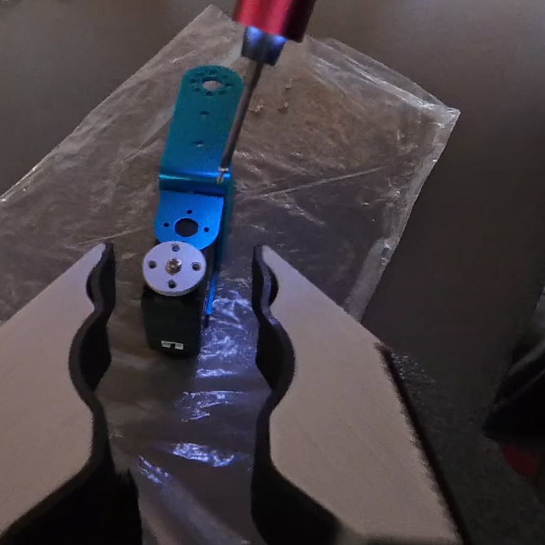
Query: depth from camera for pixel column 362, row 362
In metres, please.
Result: Around 0.094 m.
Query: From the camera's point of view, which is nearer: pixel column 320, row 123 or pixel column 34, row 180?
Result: Pixel column 34, row 180.
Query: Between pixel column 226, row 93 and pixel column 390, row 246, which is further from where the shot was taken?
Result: Pixel column 390, row 246.
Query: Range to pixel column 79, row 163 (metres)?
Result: Around 0.240 m.
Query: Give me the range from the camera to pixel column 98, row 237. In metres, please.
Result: Around 0.217 m.
